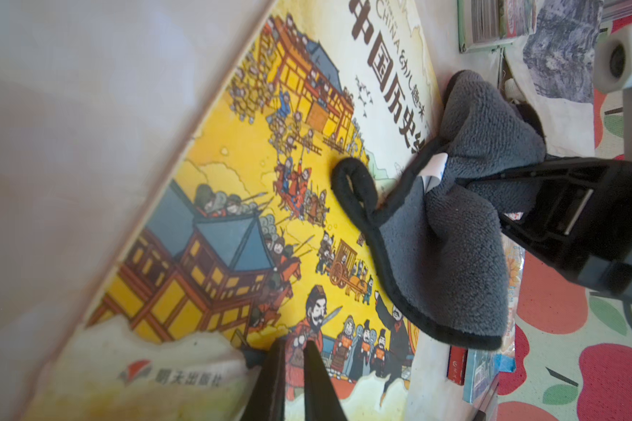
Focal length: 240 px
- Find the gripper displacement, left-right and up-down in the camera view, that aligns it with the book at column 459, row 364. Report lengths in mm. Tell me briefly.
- Move 182mm to the right and 172mm down.
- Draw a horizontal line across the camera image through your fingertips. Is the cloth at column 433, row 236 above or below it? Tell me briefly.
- The cloth at column 433, row 236 appears above the fingertips in the camera image.
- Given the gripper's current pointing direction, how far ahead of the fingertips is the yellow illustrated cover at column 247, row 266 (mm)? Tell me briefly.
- That'd be 8mm.
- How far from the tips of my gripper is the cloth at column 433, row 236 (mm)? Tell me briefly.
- My estimate: 118mm.
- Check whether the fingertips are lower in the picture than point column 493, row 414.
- No.
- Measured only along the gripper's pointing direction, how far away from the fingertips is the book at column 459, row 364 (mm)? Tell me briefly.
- Roughly 105mm.
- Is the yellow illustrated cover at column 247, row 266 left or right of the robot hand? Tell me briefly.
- Left, no doubt.
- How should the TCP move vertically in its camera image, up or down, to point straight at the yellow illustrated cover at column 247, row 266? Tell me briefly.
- The answer is up.
